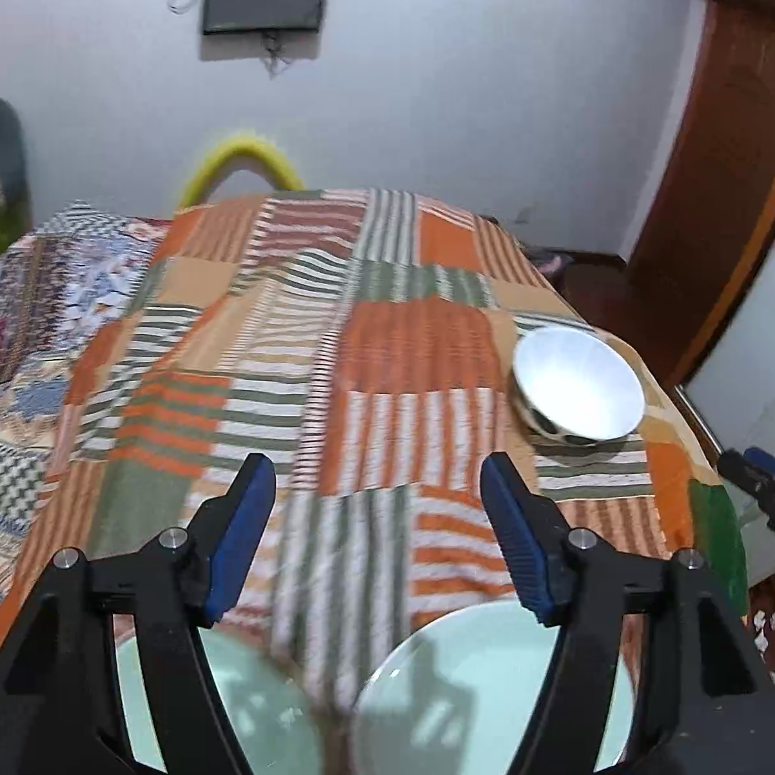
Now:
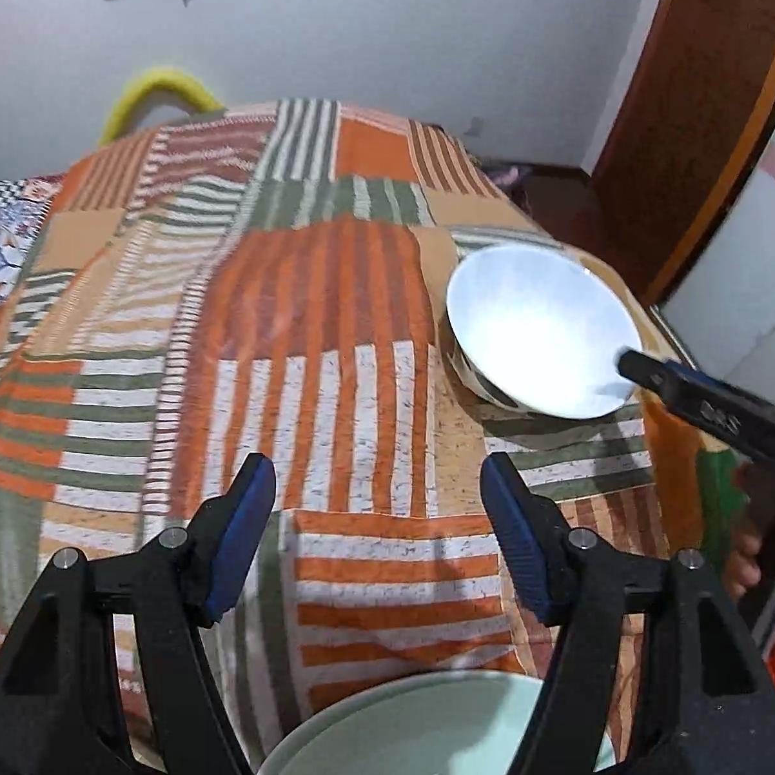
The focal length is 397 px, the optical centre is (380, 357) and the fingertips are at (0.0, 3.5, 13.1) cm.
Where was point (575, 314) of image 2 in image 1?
[602, 377]
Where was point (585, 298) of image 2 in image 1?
[609, 367]
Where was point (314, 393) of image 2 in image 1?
[424, 417]
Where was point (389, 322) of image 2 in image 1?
[472, 375]
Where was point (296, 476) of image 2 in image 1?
[416, 464]
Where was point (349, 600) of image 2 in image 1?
[450, 544]
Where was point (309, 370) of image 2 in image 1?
[419, 402]
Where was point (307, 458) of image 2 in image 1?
[421, 454]
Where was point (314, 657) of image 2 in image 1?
[421, 589]
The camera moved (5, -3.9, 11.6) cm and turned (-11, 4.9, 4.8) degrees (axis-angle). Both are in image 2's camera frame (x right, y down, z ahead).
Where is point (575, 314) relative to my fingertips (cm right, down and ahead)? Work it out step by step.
In image 1: (602, 377)
Lens distortion: too large to triangulate
Depth ≈ 28.1 cm
Right of the camera ≈ 15.2 cm
Down from the camera ≈ -3.4 cm
Offset = (right, down, depth) − fingertips = (15.2, -3.4, 28.1) − (0.0, 3.5, 13.1) = (15.2, -6.9, 15.0) cm
Between the fingers? no
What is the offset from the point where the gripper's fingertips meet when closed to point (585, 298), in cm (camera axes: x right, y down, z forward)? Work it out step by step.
In image 1: (609, 367)
Lens distortion: too large to triangulate
Depth ≈ 27.5 cm
Right of the camera ≈ 15.8 cm
Down from the camera ≈ -4.5 cm
Offset = (right, down, depth) − fingertips = (15.8, -4.5, 27.5) − (0.0, 3.5, 13.1) = (15.8, -8.0, 14.4) cm
Between the fingers? no
